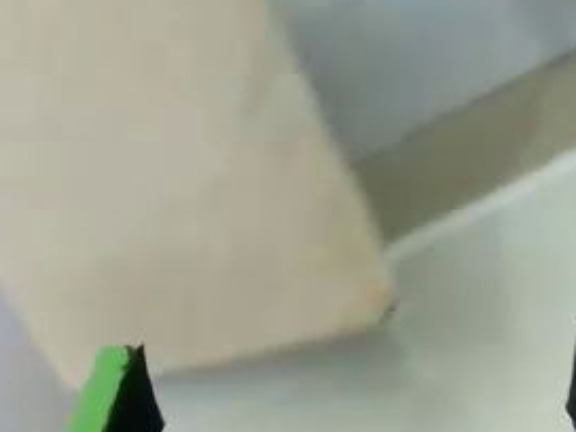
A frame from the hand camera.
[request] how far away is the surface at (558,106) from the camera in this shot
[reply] 10.3 inches
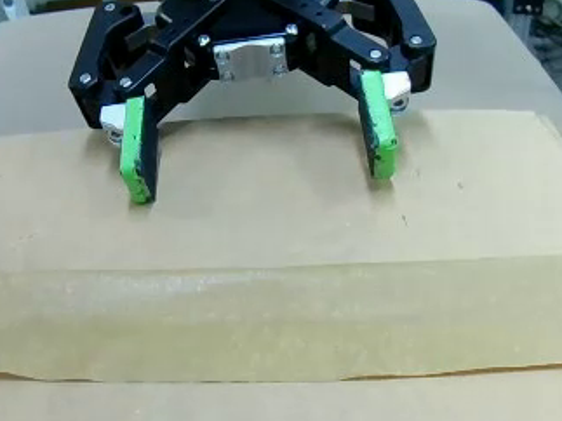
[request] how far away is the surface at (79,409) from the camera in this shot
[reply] 6.4 inches
